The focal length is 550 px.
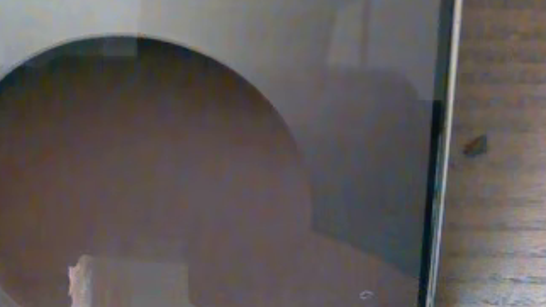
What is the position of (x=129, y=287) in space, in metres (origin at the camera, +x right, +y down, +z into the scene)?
(-0.022, 0.021, 0.082)

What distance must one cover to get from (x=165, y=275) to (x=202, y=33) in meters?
0.04

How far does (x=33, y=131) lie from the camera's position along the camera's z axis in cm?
7.1

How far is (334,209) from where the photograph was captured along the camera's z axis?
0.08m

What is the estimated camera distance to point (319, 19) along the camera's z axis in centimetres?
7.0

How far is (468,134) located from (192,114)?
0.04 meters

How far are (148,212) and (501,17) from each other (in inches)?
2.08

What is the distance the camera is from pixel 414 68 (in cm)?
7.5

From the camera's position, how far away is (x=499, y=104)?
0.259 feet

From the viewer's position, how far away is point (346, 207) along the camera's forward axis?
0.08 meters

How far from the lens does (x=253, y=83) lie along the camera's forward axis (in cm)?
7.3

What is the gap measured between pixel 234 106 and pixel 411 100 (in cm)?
2.3

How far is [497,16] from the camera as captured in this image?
7.4 cm

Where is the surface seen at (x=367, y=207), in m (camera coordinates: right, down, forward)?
(0.013, 0.008, 0.082)

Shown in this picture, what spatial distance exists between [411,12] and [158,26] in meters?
0.03

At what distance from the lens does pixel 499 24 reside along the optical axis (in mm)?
75

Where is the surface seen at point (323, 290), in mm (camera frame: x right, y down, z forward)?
(7, 21, 86)

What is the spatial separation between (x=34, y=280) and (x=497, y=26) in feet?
0.24
